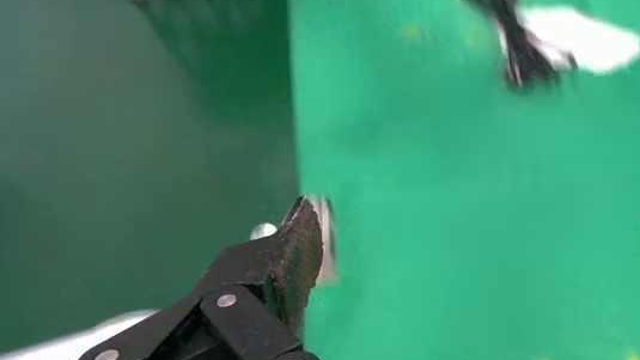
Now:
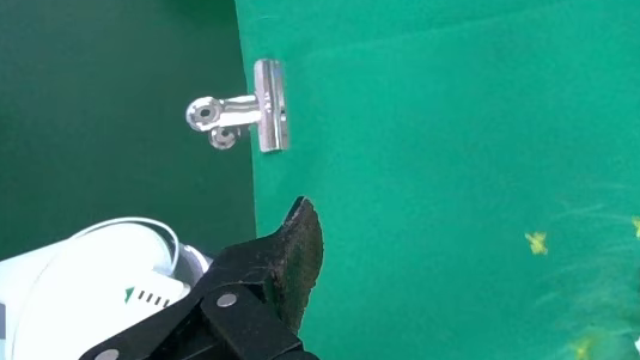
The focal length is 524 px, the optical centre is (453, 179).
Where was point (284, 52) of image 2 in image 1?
[337, 191]
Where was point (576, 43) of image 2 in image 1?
[579, 202]
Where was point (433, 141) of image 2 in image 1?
[460, 279]
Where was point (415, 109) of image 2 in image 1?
[446, 250]
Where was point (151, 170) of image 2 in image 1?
hidden
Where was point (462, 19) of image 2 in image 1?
[487, 176]
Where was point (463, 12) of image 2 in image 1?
[488, 170]
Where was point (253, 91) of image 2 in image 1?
hidden
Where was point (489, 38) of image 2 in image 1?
[509, 194]
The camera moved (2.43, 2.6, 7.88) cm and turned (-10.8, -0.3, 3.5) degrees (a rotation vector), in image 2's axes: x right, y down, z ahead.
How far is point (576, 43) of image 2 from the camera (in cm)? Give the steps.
Same point in image 1: (579, 202)
Lens distortion: small
With the camera's turn undone = (579, 202) rotated by (10.8, 0.3, -3.5) degrees = (581, 95)
Shift in y = 95 − 43 = 52 px
Pixels from centre = 95 − 179 = -84 px
Depth = (focal length × move down − pixels from centre × move ahead) ÷ shift = (524 × 2.6 − (-84) × 7.88) ÷ 52 = (1362.4 − (-661.92)) ÷ 52 = 2024.32 ÷ 52 = 38.9 cm
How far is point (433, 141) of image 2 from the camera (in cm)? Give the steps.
Same point in image 1: (460, 279)
Lens distortion: small
With the camera's turn undone = (460, 279) rotated by (10.8, 0.3, -3.5) degrees = (466, 178)
Shift in y = 178 − 141 = 37 px
Pixels from centre = 178 − 179 = -1 px
Depth = (focal length × move down − pixels from centre × move ahead) ÷ shift = (524 × 2.6 − (-1) × 7.88) ÷ 37 = (1362.4 − (-7.88)) ÷ 37 = 1370.28 ÷ 37 = 37.0 cm
